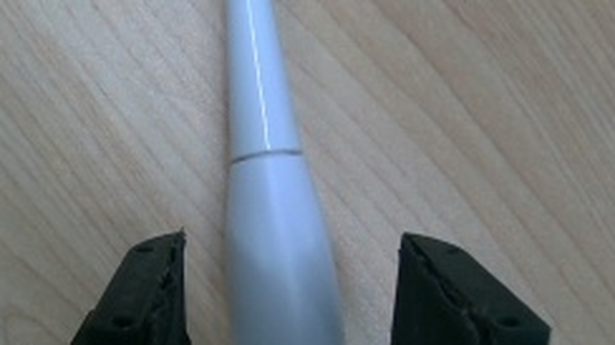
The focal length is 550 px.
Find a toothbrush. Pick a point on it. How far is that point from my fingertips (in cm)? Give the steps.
Where the fingertips would meet: pixel (289, 273), depth ~ 11.2 cm
Toothbrush: pixel (275, 290), depth ~ 9.1 cm
Ahead = object depth - fingertip depth = 9.1 - 11.2 = -2.1 cm
Right of the fingertips ~ -0.4 cm
Down from the fingertips ~ 0.2 cm
Distance = sqrt(ahead**2 + right**2 + down**2) = sqrt((-2.1)**2 + (-0.4)**2 + 0.2**2) = 2.1 cm
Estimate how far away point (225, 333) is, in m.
0.129
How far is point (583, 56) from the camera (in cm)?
13.9
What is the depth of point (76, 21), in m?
0.127
